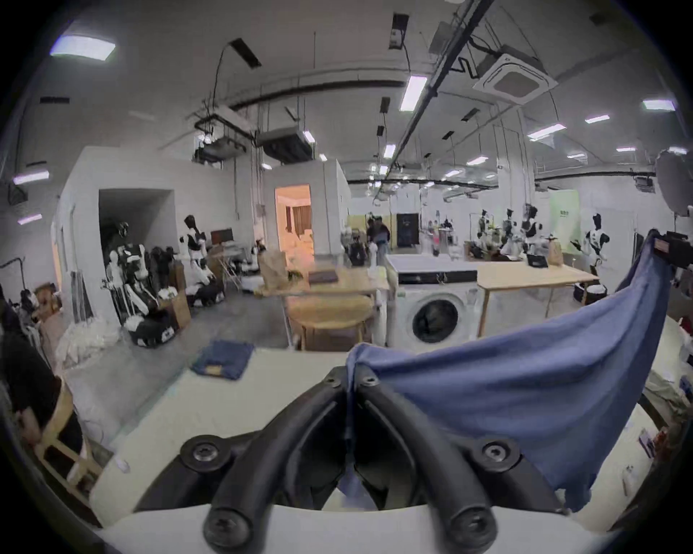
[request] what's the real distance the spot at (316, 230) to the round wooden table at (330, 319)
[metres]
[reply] Approximately 4.86 m.
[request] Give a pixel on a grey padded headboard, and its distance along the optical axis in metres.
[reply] I can't find the grey padded headboard in this picture.
